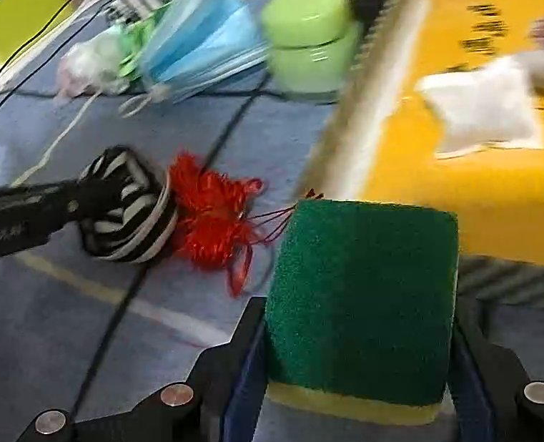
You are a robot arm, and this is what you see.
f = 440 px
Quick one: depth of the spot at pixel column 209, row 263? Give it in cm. approximately 21 centimetres
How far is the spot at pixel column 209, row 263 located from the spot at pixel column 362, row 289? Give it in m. approximately 0.11 metres
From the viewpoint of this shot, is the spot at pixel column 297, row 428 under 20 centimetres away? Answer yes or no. yes
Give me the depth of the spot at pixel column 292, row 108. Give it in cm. approximately 27 centimetres
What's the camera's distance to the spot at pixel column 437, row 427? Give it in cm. approximately 13 centimetres
